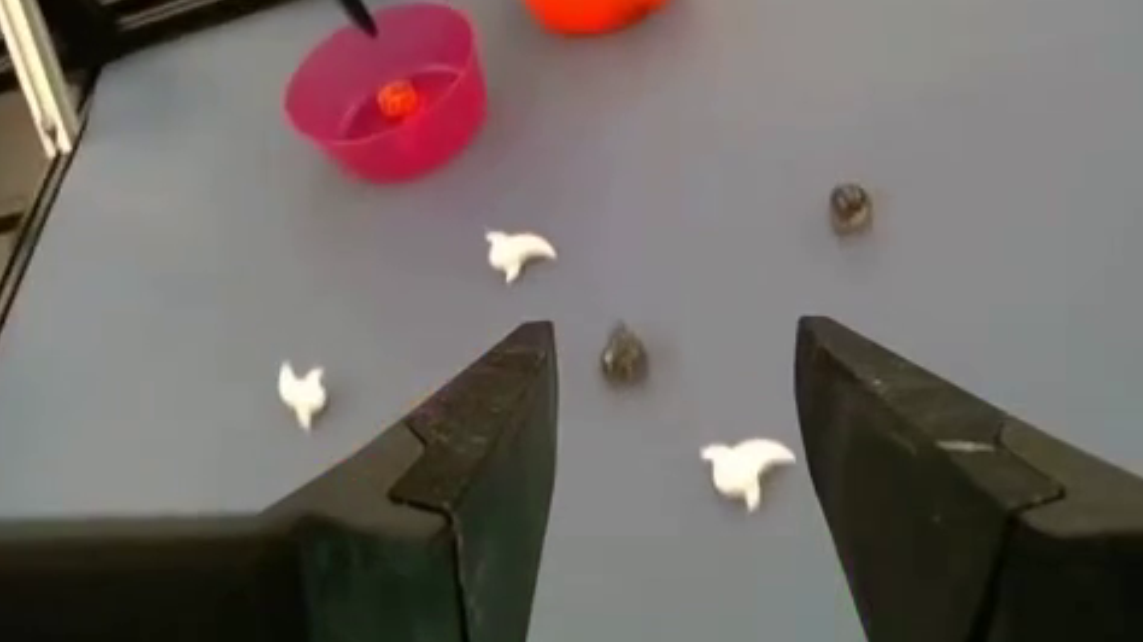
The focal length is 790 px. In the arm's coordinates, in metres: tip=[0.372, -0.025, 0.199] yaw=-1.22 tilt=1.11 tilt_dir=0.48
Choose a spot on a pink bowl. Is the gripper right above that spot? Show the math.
Pink bowl: pixel (391, 150)
Spot straight below the gripper: below the picture
Error right in the picture: about -0.169 m
Error up in the picture: about 0.262 m
Picture right, in the arm's axes = (cos(yaw), sin(yaw)) = (cos(-1.22), sin(-1.22)) = (0.344, -0.939)
Picture up, in the arm's axes = (-sin(yaw), cos(yaw)) = (0.939, 0.344)
Move = error right * picture right + error up * picture up = -0.169 * (0.344, -0.939) + 0.262 * (0.939, 0.344) = (0.188, 0.249) m
Target = tip + move = (0.372, -0.025) + (0.188, 0.249) = (0.560, 0.224) m
Distance to move = sqrt(0.188^2 + 0.249^2) = 0.312 m
Lined up (within 0.02 m)? 0.312 >= 0.02, so no
